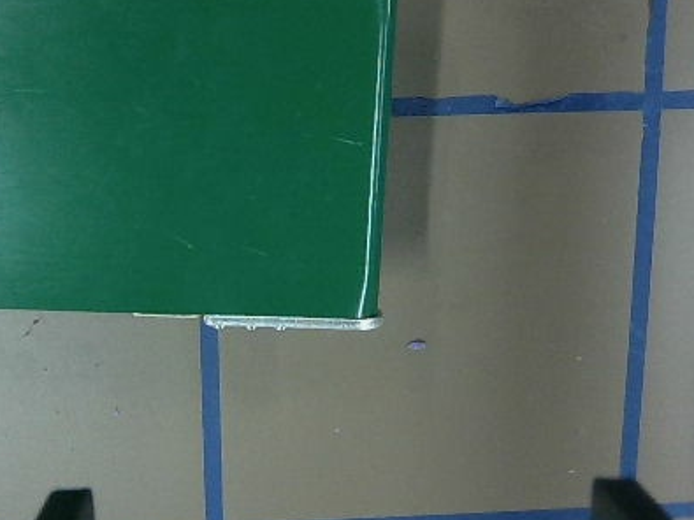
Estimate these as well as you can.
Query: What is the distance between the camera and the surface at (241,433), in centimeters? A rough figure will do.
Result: 46 centimeters
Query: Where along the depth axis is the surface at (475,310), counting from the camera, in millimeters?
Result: 461 millimeters
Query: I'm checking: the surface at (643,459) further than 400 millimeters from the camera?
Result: Yep
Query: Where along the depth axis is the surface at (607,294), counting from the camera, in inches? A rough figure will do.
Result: 18 inches
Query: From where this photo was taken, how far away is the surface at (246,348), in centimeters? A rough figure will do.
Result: 45 centimeters
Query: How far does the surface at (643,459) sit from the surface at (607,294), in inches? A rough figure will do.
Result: 4 inches
